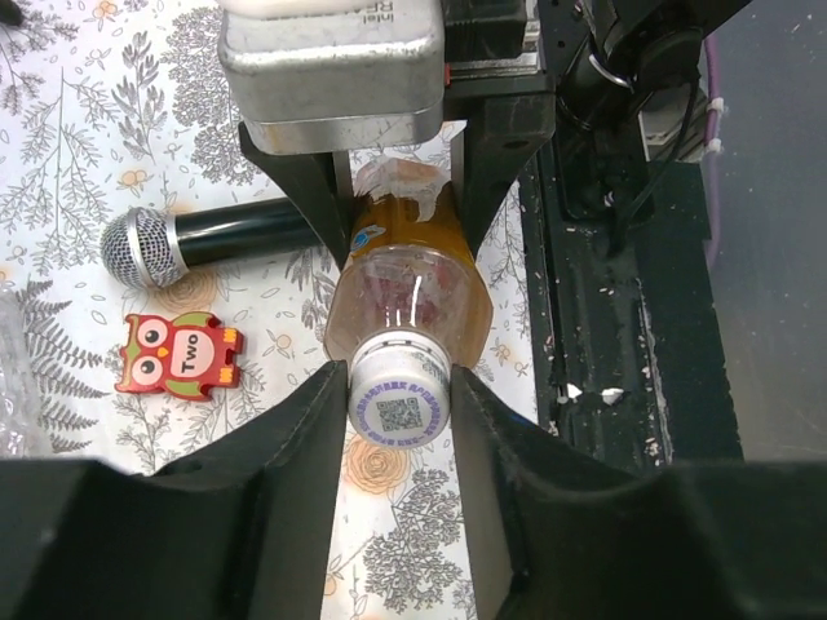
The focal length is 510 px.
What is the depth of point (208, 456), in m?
0.08
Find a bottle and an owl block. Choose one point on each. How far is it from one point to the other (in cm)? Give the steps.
Bottle: at (411, 310), depth ~ 16.1 cm
Owl block: at (182, 355), depth ~ 30.9 cm
Difference across the image ~ 14.0 cm
Depth difference = 30.9 - 16.1 = 14.8 cm
Distance = sqrt(difference across the image**2 + depth difference**2) = sqrt(14.0**2 + 14.8**2) = 20.4 cm
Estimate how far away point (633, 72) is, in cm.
30.6
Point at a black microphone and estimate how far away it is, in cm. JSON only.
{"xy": [150, 248], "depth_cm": 29.3}
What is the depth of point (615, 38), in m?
0.28
